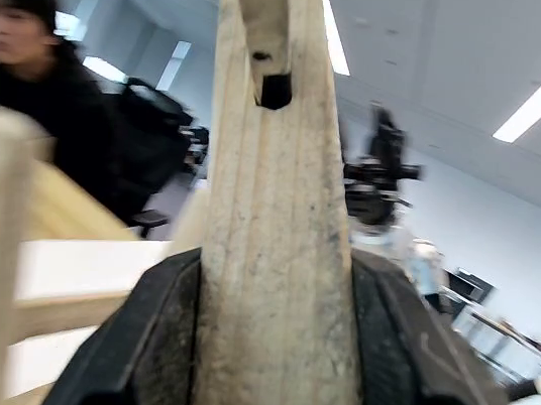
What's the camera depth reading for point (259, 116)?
Maybe 9.7 cm.
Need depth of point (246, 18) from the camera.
Somewhere near 8.1 cm.
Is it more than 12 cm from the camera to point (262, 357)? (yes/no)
no
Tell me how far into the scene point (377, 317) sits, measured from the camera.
About 6.4 cm.
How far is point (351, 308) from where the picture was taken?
Approximately 7.4 cm.
